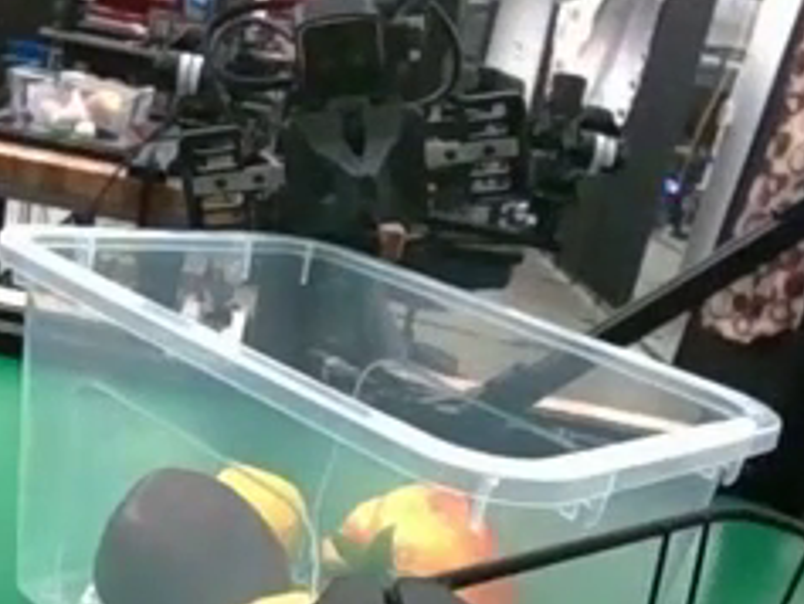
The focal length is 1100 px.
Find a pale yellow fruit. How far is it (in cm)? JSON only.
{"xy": [276, 500], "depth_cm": 32.3}
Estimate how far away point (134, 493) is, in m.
0.376
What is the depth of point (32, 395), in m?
0.414
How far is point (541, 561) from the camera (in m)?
0.279
